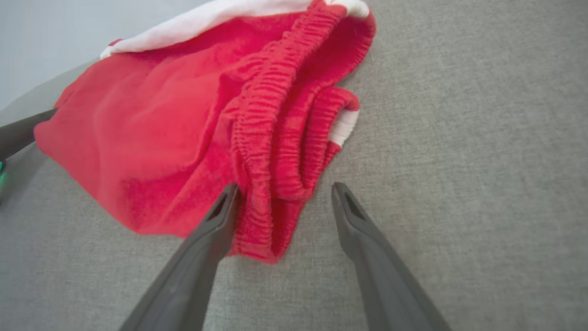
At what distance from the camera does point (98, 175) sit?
12.8 centimetres

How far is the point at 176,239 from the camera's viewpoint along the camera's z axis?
0.12m

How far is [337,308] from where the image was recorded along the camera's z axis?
0.287 ft

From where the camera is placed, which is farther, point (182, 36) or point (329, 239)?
point (182, 36)

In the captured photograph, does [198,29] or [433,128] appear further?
[198,29]

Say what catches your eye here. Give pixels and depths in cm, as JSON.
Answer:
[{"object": "garment", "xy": [182, 115], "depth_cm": 12.0}]

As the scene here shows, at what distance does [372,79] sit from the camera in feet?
0.41

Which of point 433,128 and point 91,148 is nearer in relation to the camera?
point 433,128

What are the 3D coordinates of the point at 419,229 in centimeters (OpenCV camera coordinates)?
(4.9, 2.5, 9.0)

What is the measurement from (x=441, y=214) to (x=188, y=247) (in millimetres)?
93

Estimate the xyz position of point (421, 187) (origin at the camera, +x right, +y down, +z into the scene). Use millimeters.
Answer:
(53, 9, 96)

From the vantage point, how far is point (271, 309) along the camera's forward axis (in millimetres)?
94

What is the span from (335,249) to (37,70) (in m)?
0.83

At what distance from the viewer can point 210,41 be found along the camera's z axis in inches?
5.73

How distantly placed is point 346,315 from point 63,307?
0.531 ft

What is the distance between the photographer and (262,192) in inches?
3.47

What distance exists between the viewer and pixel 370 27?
11.5 centimetres

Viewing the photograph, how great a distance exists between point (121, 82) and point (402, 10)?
19.6cm
